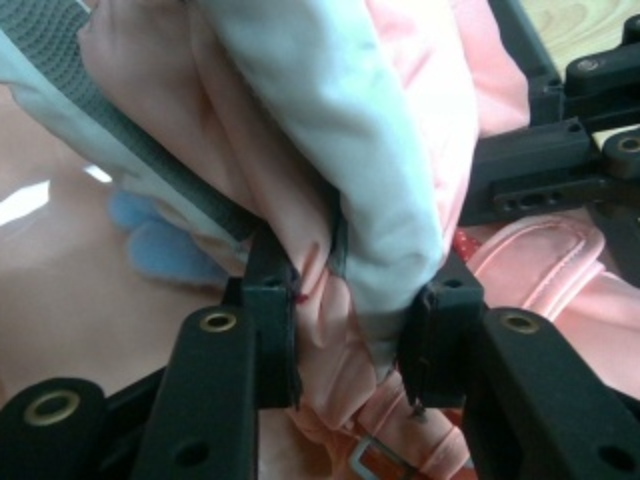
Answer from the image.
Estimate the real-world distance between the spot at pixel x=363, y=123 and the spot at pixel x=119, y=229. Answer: Approx. 12.4cm
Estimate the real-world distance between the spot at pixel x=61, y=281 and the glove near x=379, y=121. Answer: Approx. 13.1cm
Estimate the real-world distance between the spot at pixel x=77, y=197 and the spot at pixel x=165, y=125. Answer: Approx. 9.4cm
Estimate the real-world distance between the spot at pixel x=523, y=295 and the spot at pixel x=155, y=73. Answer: Approx. 9.1cm
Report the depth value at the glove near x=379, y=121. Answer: Approx. 6.3cm
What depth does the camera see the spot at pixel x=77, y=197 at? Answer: Approx. 15.4cm
